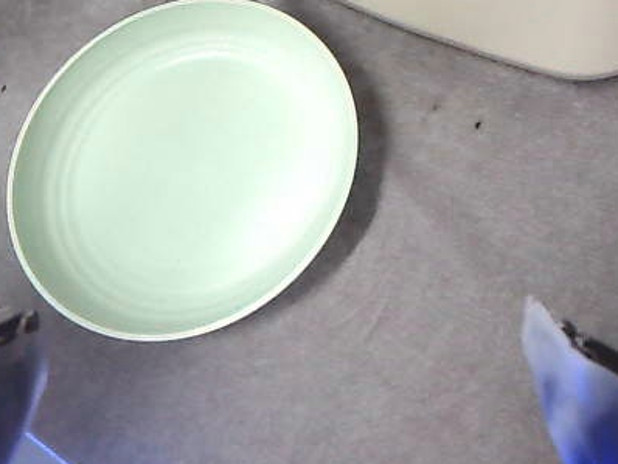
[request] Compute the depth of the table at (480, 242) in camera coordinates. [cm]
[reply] 34.4 centimeters
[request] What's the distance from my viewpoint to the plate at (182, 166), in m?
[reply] 0.387 meters
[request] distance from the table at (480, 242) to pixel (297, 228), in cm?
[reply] 9.1 centimeters
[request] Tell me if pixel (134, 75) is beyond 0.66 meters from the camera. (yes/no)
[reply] no
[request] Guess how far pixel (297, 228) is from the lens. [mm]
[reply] 359 millimeters
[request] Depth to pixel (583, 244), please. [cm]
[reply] 33.3 centimeters
